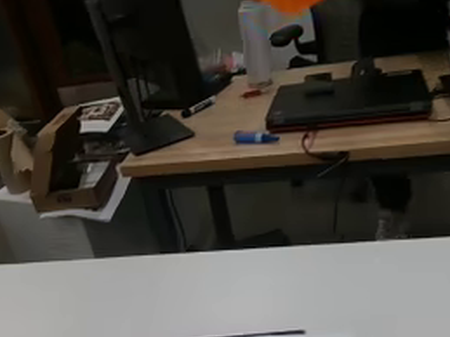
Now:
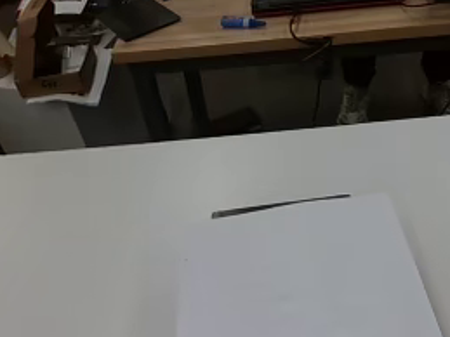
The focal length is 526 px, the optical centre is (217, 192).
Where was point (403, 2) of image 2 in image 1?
[429, 117]
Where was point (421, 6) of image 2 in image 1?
[448, 120]
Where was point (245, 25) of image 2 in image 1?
[258, 140]
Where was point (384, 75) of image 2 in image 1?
[427, 200]
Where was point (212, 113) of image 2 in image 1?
[242, 234]
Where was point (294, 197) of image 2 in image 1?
[269, 330]
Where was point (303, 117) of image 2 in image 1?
[338, 241]
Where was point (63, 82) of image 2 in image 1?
[77, 197]
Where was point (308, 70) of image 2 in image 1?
[345, 193]
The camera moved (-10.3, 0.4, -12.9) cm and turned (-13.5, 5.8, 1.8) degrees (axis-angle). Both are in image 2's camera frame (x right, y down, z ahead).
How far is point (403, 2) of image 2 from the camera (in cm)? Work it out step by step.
Same point in image 1: (429, 117)
Lens distortion: small
Corrected for the turn = (429, 117) rotated by (13.5, -5.8, -1.8) degrees = (376, -17)
Shift in x = 376 - 403 = -27 px
Pixels from centre = 376 - 217 = 159 px
Depth = (focal length * move right - pixels from centre * move ahead) / shift = (526 * (-10.3) - 159 * (-12.9)) / (-27) = (-5417.8 - (-2051.1)) / (-27) = -3366.7 / (-27) = 124.7 cm
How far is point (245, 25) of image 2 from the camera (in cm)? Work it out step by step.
Same point in image 1: (258, 140)
Lens distortion: small
Corrected for the turn = (258, 140) rotated by (13.5, -5.8, -1.8) degrees = (201, 9)
Shift in x = 201 - 245 = -44 px
Pixels from centre = 201 - 217 = -16 px
Depth = (focal length * move right - pixels from centre * move ahead) / shift = (526 * (-10.3) - (-16) * (-12.9)) / (-44) = (-5417.8 - 206.4) / (-44) = -5624.2 / (-44) = 127.8 cm
